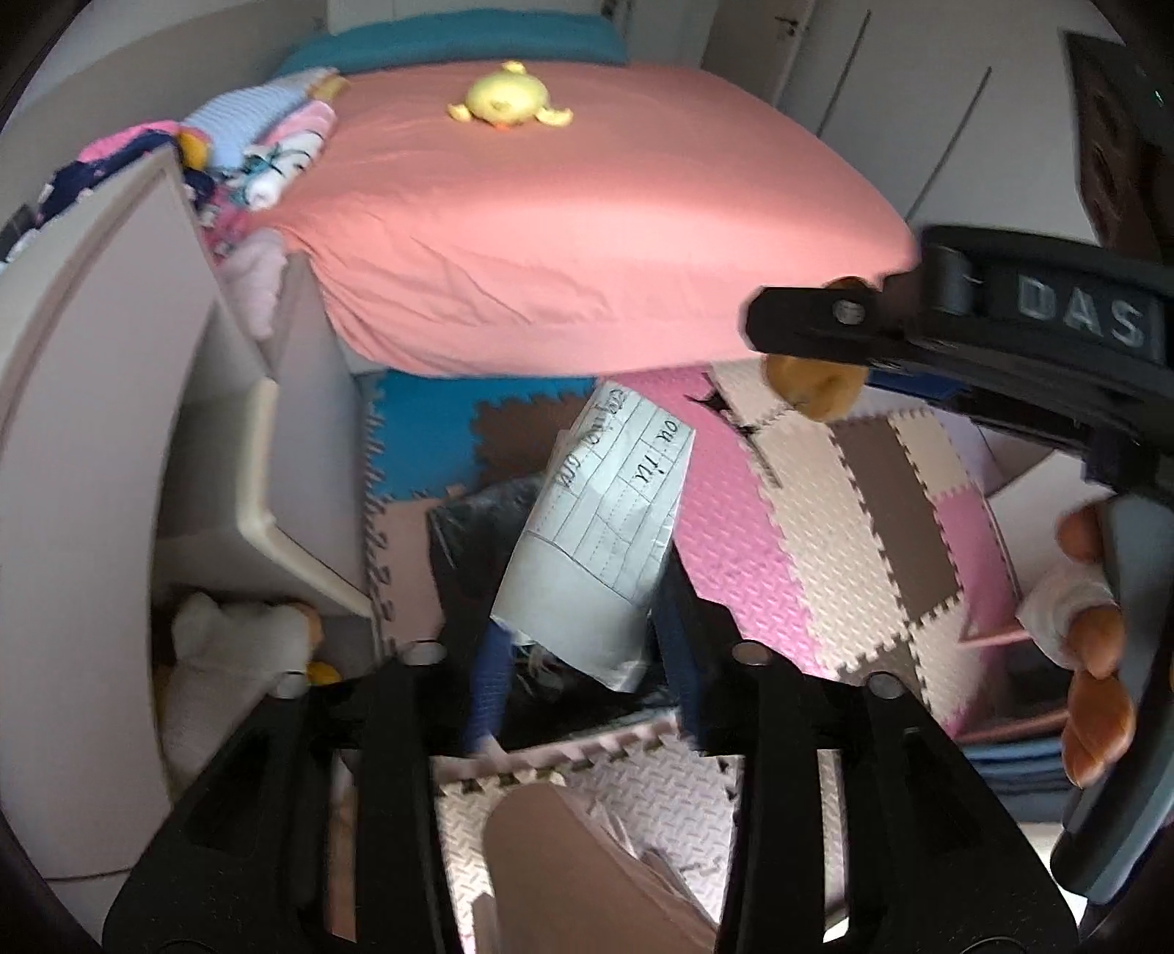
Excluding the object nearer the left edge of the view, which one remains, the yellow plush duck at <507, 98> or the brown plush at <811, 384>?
the brown plush

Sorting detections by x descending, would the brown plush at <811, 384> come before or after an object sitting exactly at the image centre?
before

